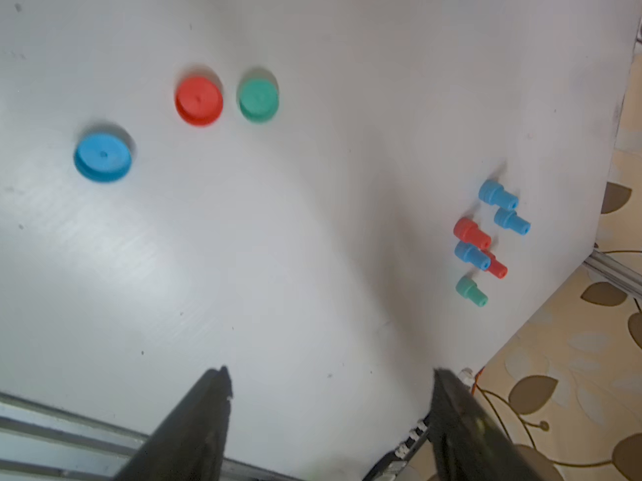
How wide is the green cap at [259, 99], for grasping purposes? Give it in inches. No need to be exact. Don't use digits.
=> One inch.
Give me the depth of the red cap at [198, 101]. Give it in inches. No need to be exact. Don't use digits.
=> Eight inches.
